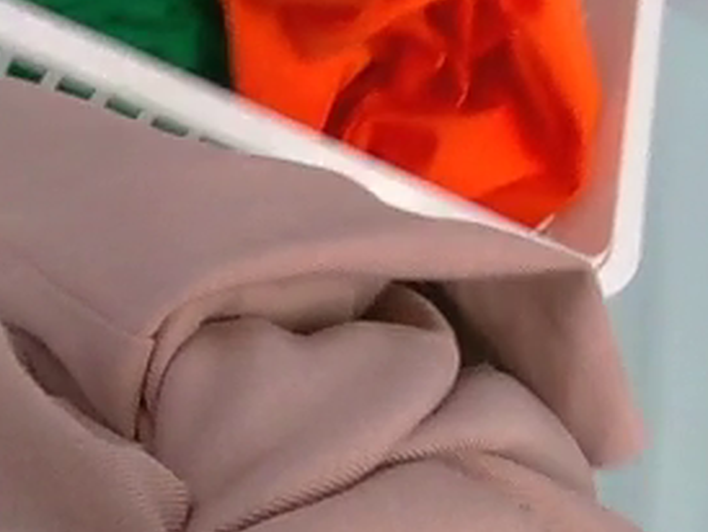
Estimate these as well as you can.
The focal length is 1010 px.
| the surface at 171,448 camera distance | 4.5 inches |
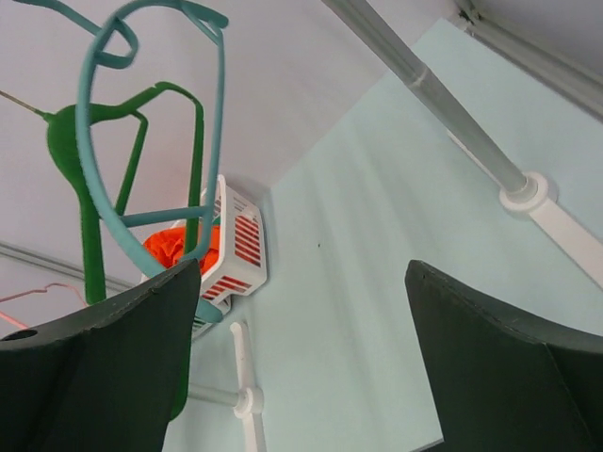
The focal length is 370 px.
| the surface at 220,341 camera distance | 34.5 inches |
